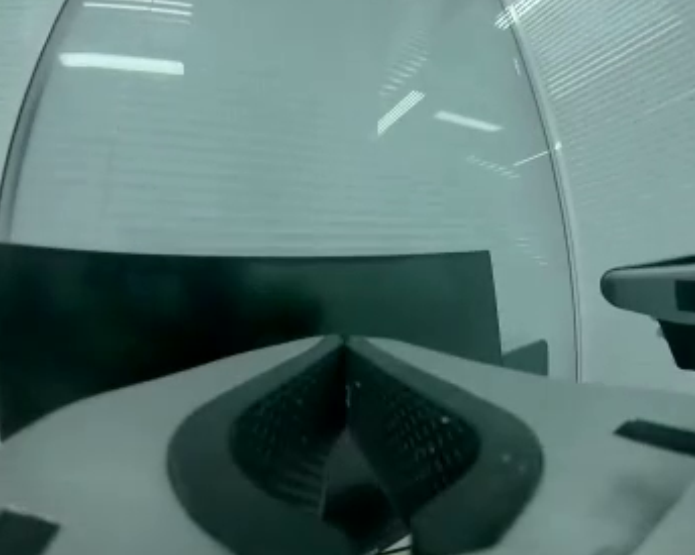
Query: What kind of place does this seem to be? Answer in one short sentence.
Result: It looks like an indoor room, perhaps an office, with glass panels and blinds.
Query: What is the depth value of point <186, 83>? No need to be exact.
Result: 15 in
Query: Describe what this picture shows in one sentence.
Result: A pair of dark, textured gripper fingers is seen up close in front of a wide dark panel, with glass panels and blinds behind it and part of a grey and black object at the right edge.
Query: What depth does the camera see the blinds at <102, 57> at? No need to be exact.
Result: 13 in
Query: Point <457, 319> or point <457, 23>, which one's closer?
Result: point <457, 319>
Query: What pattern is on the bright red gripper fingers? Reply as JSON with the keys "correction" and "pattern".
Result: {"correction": "The gripper fingers are dark, not bright red.", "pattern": "rows of small bumps or dots"}
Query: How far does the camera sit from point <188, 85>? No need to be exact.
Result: 15 in
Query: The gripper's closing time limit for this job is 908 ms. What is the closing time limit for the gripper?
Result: 908 ms
